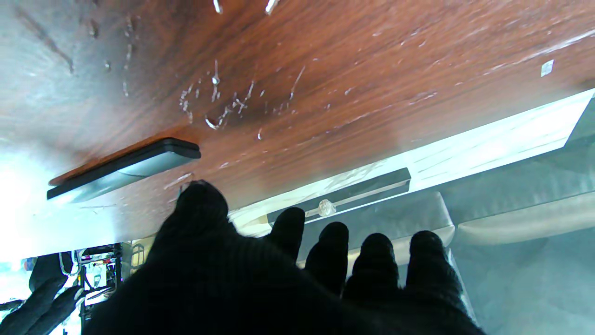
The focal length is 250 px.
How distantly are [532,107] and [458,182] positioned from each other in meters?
0.162

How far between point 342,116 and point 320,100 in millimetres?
48

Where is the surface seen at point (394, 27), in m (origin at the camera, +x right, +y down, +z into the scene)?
(0.051, -0.073, 0.134)

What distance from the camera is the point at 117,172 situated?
206mm

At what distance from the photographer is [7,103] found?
11.8 cm

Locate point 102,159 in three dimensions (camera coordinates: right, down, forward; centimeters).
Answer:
(-15.1, -0.5, 19.5)

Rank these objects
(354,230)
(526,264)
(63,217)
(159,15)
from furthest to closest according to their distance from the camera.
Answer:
(354,230) → (526,264) → (63,217) → (159,15)

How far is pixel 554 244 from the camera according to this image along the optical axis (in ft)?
1.303

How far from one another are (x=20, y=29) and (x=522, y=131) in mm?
590

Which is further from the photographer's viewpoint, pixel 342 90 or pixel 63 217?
pixel 63 217

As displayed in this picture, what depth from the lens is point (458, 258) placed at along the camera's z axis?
462 millimetres

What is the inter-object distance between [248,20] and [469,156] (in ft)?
1.616

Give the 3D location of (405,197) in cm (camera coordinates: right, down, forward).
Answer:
(21.9, 6.4, 51.8)

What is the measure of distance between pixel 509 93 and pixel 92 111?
15.28 inches

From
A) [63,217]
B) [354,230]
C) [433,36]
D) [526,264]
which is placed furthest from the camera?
[354,230]

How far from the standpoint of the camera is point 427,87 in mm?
219

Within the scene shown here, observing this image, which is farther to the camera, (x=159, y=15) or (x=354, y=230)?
(x=354, y=230)

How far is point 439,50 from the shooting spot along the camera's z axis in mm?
165

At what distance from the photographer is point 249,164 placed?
0.981 ft

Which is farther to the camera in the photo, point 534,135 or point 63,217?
point 534,135

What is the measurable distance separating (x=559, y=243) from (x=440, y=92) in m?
0.375

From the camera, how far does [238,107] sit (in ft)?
0.566

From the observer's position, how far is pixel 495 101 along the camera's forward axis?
301 millimetres
